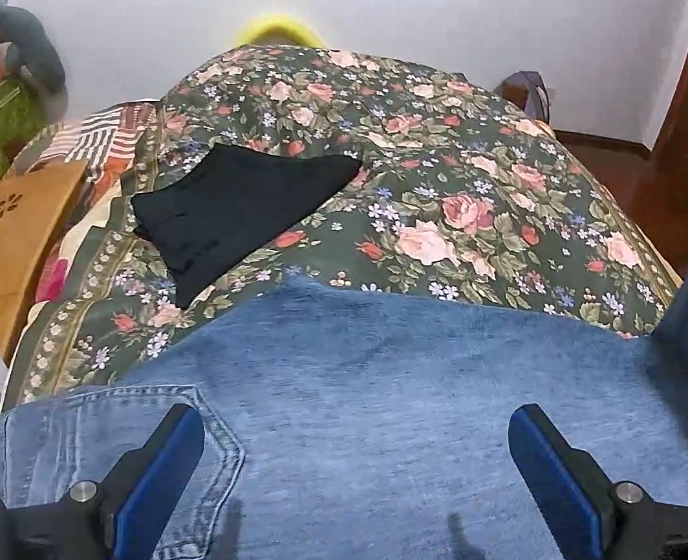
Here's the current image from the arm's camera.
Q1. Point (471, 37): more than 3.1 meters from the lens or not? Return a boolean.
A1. false

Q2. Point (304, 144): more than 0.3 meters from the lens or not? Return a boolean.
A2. true

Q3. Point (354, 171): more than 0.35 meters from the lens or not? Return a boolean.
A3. true

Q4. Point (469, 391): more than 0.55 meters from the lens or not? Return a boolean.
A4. false

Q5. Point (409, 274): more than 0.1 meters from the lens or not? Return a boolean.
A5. true

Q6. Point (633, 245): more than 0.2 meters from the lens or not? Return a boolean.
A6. true

